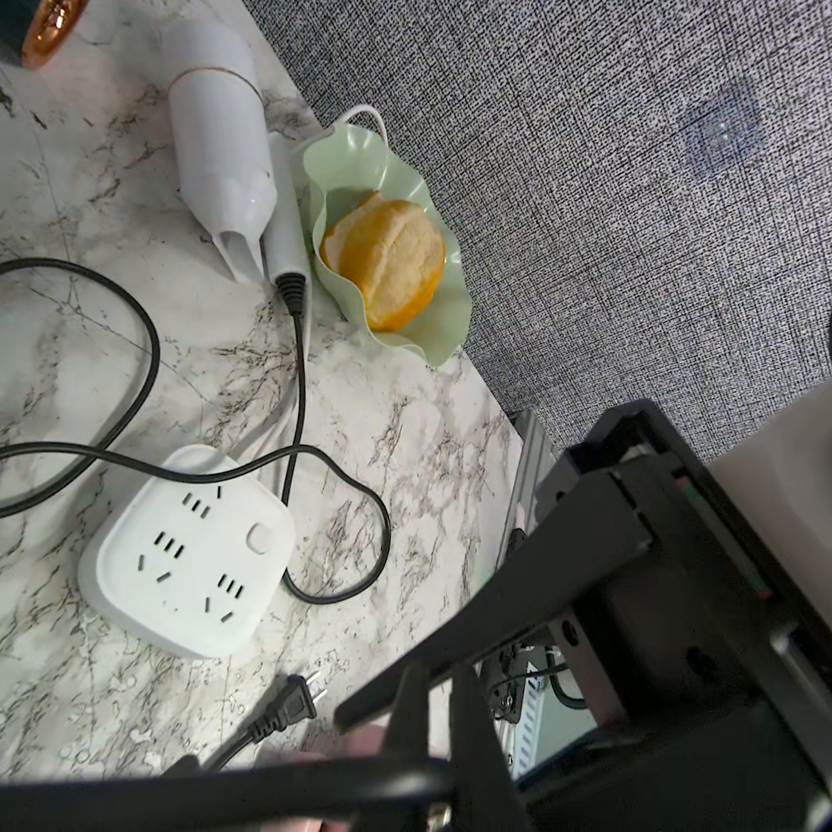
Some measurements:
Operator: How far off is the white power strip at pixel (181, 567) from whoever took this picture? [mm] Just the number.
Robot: 249
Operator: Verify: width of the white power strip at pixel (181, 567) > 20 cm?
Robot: No
